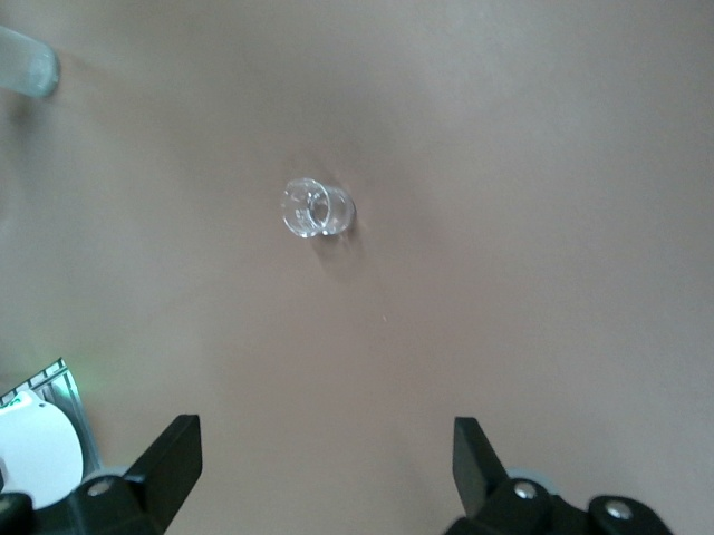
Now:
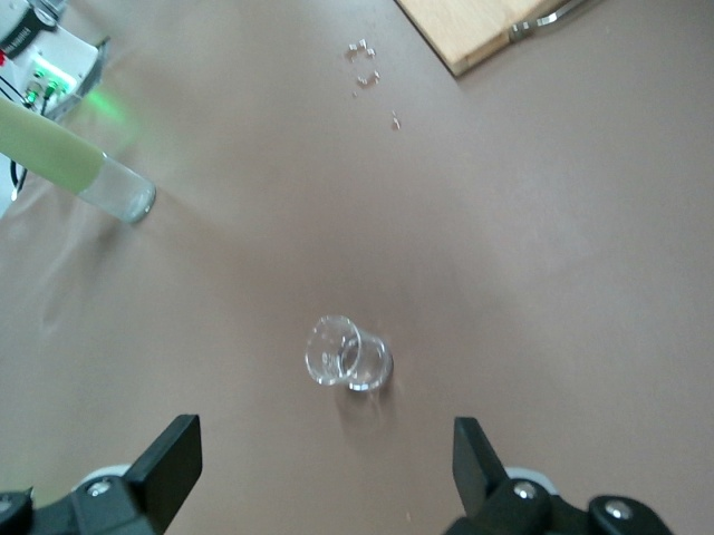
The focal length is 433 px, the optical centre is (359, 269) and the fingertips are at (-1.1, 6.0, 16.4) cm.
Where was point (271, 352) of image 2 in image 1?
[244, 215]
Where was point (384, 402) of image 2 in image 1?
[352, 240]
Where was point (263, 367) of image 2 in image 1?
[239, 228]
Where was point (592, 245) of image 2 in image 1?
[518, 83]
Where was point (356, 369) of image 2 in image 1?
[328, 220]
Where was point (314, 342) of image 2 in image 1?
[287, 204]
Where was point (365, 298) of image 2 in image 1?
[320, 154]
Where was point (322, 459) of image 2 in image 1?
[311, 291]
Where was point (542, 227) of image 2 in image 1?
[472, 68]
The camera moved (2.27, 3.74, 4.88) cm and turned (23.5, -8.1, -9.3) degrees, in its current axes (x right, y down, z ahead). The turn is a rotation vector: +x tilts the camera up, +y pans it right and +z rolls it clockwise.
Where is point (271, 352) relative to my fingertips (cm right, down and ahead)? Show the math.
Same point in image 1: (244, 215)
Lens distortion: small
With the camera's turn undone = (244, 215) rotated by (-23.5, 8.1, 9.3) degrees = (302, 382)
Parallax in x = 302 - 271 = 31 px
Pixels from centre = 302 - 359 = -57 px
Depth = (focal length * move right - pixels from centre * move ahead) / parallax = (433 * 2.27 - (-57) * 4.88) / 31 = (982.91 - (-278.16)) / 31 = 1261.07 / 31 = 40.7 cm
Right of the camera = (x - centre x) * depth / focal length = (271 - 359) * 40.7 / 433 = -8.3 cm
Down from the camera = (y - centre y) * depth / focal length = (352 - 269) * 40.7 / 433 = 7.8 cm
Offset = (right, down, depth) - fingertips = (-8.3, 7.8, 40.7) - (-1.1, 6.0, 16.4) = (-7.2, 1.8, 24.3) cm
Is that point where the fingertips would close? no
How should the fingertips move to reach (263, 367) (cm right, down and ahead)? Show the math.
Same point in image 1: (239, 228)
Lens distortion: small
With the camera's turn undone = (239, 228) rotated by (-23.5, 8.1, 9.3) degrees = (294, 394)
Parallax in x = 294 - 263 = 31 px
Pixels from centre = 294 - 359 = -65 px
Depth = (focal length * move right - pixels from centre * move ahead) / parallax = (433 * 2.27 - (-65) * 4.88) / 31 = (982.91 - (-317.2)) / 31 = 1300.11 / 31 = 41.9 cm
Right of the camera = (x - centre x) * depth / focal length = (263 - 359) * 41.9 / 433 = -9.3 cm
Down from the camera = (y - centre y) * depth / focal length = (367 - 269) * 41.9 / 433 = 9.5 cm
Offset = (right, down, depth) - fingertips = (-9.3, 9.5, 41.9) - (-1.1, 6.0, 16.4) = (-8.2, 3.5, 25.5) cm
Is that point where the fingertips would close? no
